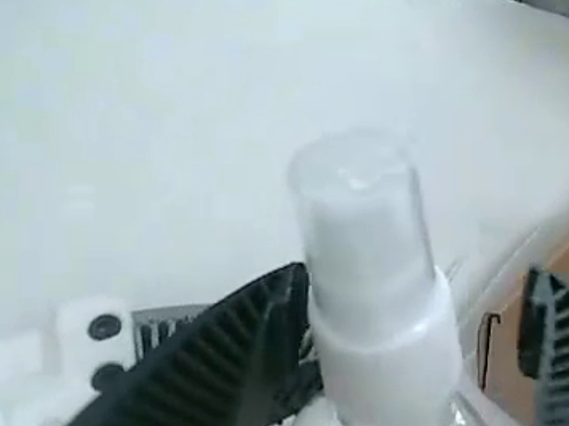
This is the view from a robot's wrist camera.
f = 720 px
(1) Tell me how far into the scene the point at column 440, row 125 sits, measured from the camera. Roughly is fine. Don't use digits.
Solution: Forty-four centimetres
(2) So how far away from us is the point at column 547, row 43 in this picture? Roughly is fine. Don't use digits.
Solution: Forty-nine centimetres
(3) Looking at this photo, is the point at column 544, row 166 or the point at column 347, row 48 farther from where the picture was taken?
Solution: The point at column 347, row 48
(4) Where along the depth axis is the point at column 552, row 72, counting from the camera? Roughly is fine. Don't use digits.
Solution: Forty-seven centimetres
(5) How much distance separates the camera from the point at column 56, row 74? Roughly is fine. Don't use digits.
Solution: Fifty-three centimetres
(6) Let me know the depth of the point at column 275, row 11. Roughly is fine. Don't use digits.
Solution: Fifty-six centimetres
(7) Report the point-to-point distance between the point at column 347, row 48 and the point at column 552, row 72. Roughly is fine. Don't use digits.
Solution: Fifteen centimetres
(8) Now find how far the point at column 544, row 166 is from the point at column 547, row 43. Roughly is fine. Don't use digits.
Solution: Thirteen centimetres
